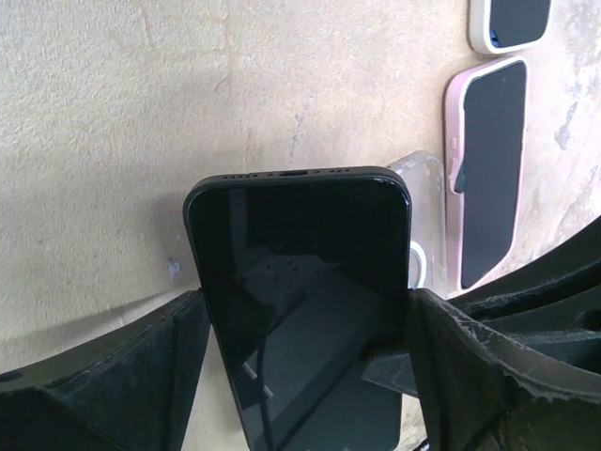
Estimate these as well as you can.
The depth of the surface at (126, 78) is 130 mm.
Looking through the camera, the surface at (325, 42) is about 168 mm away.
When the surface at (72, 341) and the surface at (480, 374) are compared by camera distance, the farther is the surface at (72, 341).
